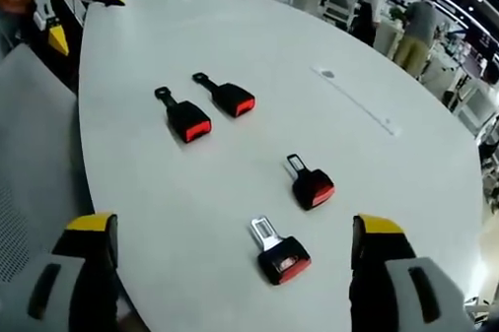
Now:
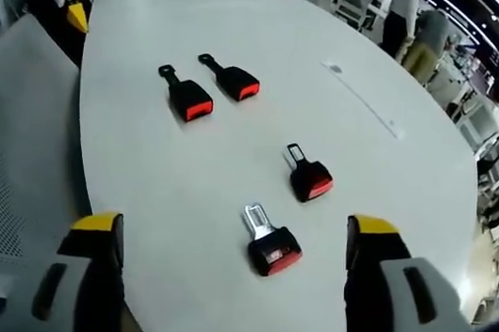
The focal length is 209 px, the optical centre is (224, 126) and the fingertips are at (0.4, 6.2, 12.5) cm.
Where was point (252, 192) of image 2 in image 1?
[256, 205]
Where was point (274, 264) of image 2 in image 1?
[285, 273]
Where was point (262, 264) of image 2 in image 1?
[273, 273]
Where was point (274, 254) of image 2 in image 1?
[284, 263]
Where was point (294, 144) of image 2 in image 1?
[293, 154]
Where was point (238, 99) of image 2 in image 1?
[235, 115]
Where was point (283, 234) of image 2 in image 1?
[291, 244]
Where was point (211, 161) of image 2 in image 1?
[214, 179]
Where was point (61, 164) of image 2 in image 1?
[67, 194]
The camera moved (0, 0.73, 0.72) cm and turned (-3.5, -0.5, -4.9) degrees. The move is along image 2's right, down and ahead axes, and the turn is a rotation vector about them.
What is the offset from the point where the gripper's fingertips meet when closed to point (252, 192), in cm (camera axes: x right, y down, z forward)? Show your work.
Match in image 1: (256, 205)
Lens distortion: small
Without the rotation = (256, 205) rotated by (3.5, 0.5, 4.9) degrees = (251, 193)
Shift in x = 251 - 252 = -1 px, too small to triangulate
Estimated depth ≈ 25.7 cm
Right of the camera ≈ 3.6 cm
Down from the camera ≈ 8.5 cm
From the fingertips = (right, down, depth) - fingertips = (3.6, 8.5, 25.7) - (0.4, 6.2, 12.5) = (3.2, 2.3, 13.2) cm
Would closing now pinch that exact spot? no
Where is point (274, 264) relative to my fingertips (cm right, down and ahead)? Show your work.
Match in image 1: (285, 273)
Lens distortion: too large to triangulate
Estimated depth ≈ 18.0 cm
Right of the camera ≈ 5.2 cm
Down from the camera ≈ 14.5 cm
From the fingertips = (right, down, depth) - fingertips = (5.2, 14.5, 18.0) - (0.4, 6.2, 12.5) = (4.8, 8.3, 5.5) cm
Would closing now pinch that exact spot? no
